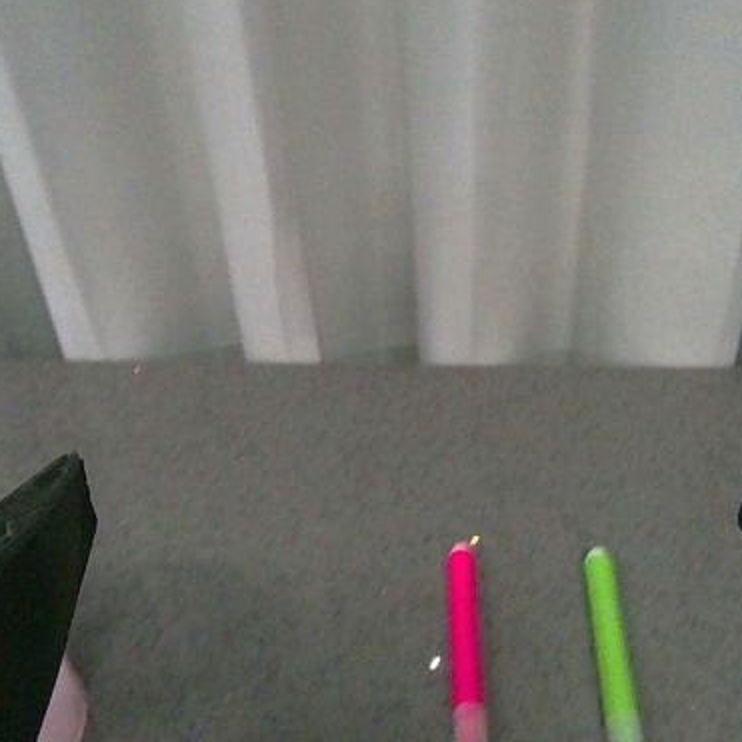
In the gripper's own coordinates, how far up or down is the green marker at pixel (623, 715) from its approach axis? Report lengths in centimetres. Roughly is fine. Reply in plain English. For the arm to point straight at the green marker at pixel (623, 715), its up/down shift in gripper coordinates is 28 centimetres down.
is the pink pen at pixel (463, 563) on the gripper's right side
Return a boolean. True
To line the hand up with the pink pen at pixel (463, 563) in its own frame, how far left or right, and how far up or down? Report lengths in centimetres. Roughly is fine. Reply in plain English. The alignment correction needed for the pink pen at pixel (463, 563) in gripper coordinates is 6 centimetres right and 28 centimetres down.
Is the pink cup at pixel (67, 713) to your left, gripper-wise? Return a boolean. True
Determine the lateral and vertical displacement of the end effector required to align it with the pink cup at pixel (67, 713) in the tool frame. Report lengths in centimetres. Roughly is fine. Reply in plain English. The in-plane displacement from the gripper axis to the pink cup at pixel (67, 713) amounts to 14 centimetres left and 29 centimetres down.
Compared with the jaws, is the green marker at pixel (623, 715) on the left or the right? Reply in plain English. Relative to my fingers, the green marker at pixel (623, 715) is on my right.
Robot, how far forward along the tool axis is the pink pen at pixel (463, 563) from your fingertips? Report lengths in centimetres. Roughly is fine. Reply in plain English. Only counting the approach direction, the pink pen at pixel (463, 563) is forward of the fingertip plane by 24 centimetres.
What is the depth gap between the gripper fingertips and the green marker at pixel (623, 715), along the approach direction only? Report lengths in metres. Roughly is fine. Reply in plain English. Moving straight along its axis, the tool tip reaches the level of the green marker at pixel (623, 715) after 0.15 metres.
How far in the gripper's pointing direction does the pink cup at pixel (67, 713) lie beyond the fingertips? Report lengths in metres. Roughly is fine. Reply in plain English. In the gripper's forward direction, the gap from the tips to the pink cup at pixel (67, 713) measures 0.15 metres.
